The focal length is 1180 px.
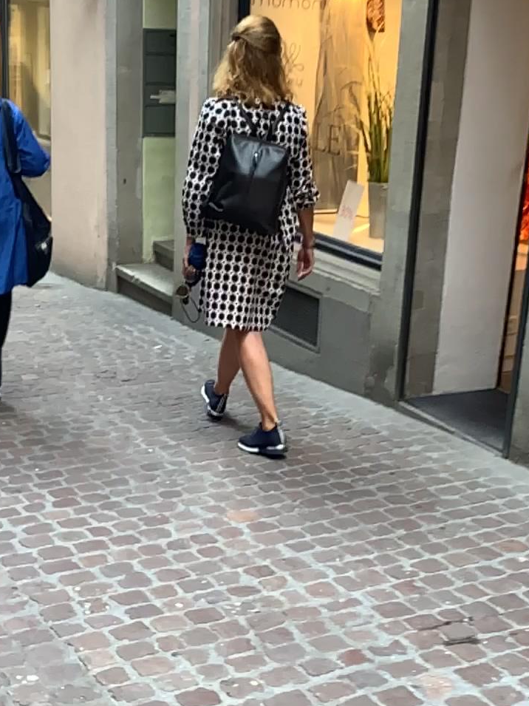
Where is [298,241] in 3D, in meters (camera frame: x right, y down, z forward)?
(0.13, -0.43, 4.61)

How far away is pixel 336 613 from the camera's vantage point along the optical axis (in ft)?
10.6

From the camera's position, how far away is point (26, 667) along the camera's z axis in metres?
2.90

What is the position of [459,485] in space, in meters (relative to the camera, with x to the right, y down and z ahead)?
(0.70, 0.48, 4.25)

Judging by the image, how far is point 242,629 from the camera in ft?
10.3

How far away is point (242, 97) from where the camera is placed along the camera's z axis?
4398 mm

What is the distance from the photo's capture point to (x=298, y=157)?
4.45m

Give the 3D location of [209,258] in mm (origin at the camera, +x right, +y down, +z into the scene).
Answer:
(-208, -357, 4505)

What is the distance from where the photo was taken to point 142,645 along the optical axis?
9.96 feet

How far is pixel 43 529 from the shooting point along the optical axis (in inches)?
150

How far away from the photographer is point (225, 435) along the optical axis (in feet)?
15.7

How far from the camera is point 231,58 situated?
4.43 meters
